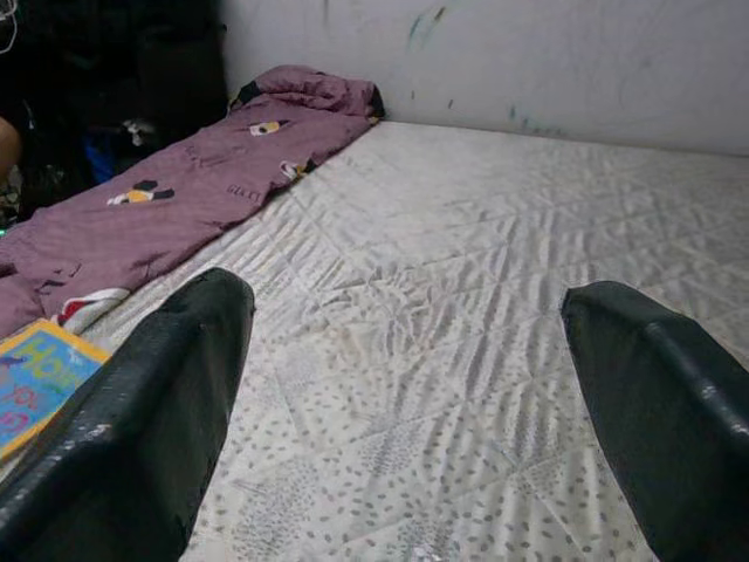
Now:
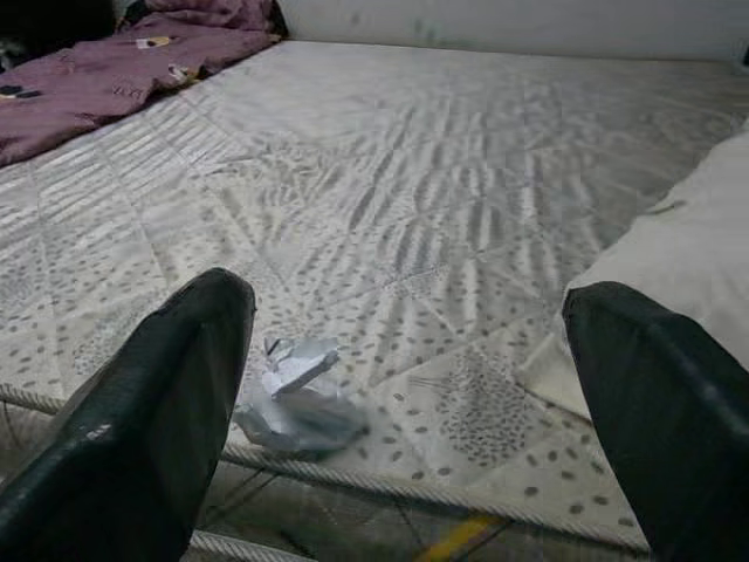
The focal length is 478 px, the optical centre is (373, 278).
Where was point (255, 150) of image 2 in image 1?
[367, 274]
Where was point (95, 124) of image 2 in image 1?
[221, 230]
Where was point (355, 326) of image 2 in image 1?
[483, 529]
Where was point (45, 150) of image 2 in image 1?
[182, 261]
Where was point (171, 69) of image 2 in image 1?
[283, 167]
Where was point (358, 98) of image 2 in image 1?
[459, 207]
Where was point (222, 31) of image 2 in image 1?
[325, 114]
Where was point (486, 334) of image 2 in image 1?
[613, 556]
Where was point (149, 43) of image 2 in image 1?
[261, 130]
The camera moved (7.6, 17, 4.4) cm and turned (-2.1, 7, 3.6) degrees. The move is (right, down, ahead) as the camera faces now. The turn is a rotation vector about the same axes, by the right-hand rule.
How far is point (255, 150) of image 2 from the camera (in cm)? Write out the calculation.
In image 1: (367, 274)
Lens distortion: small
With the camera's turn undone = (367, 274) rotated by (2.1, -7, -3.6) degrees = (307, 259)
Parallax in y = 259 - 150 = 109 px
Pixels from centre = 259 - 278 = -19 px
Depth = (focal length · move down - pixels from centre · move ahead) / parallax = (478 · 17 - (-19) · 4.4) / 109 = (8126 - (-83.6)) / 109 = 8209.6 / 109 = 75.3 cm
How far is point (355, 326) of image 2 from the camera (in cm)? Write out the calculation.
In image 1: (483, 529)
Lens distortion: small
With the camera's turn undone = (483, 529) rotated by (2.1, -7, -3.6) degrees = (436, 497)
Parallax in y = 497 - 326 = 171 px
Pixels from centre = 497 - 278 = 219 px
Depth = (focal length · move down - pixels from centre · move ahead) / parallax = (478 · 17 - 219 · 4.4) / 171 = (8126 - 963.6) / 171 = 7162.4 / 171 = 41.9 cm
